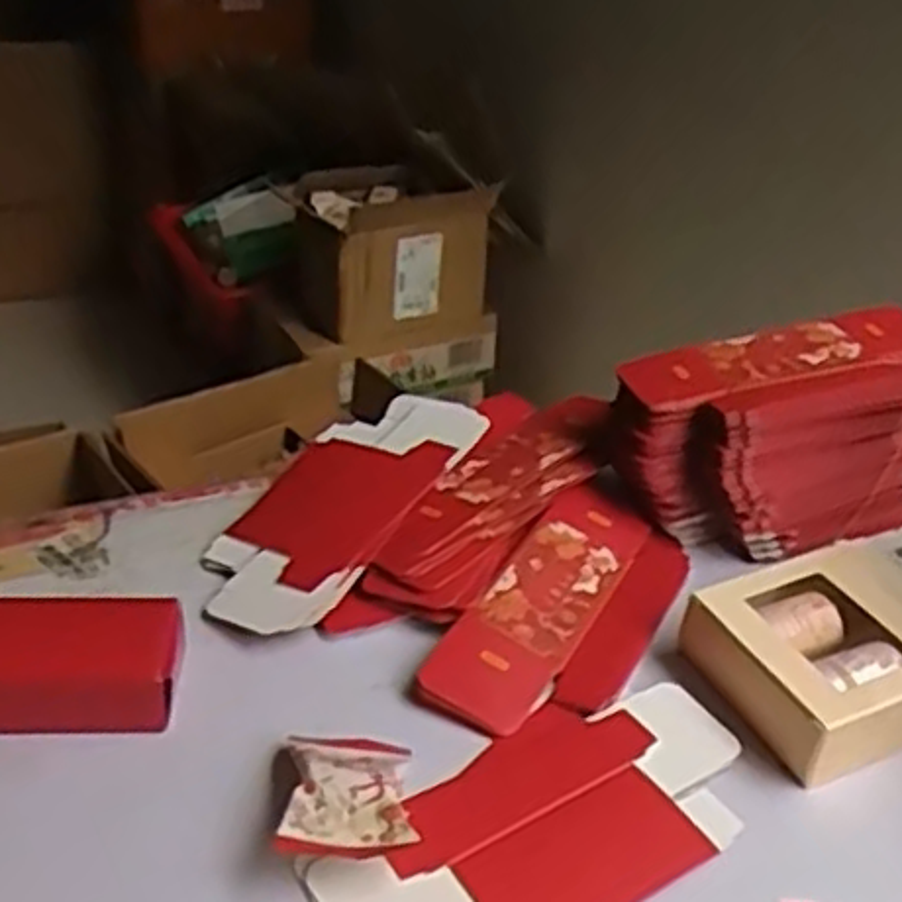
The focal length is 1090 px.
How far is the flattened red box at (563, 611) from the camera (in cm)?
51.9
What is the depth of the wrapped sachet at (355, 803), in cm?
41.5
